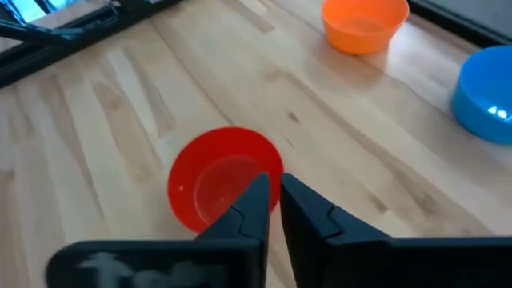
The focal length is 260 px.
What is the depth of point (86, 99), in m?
0.41
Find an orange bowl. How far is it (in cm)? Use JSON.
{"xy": [363, 22], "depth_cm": 41.2}
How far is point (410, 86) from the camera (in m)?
0.34
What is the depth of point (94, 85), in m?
0.43
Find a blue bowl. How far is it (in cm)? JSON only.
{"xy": [474, 105], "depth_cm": 27.1}
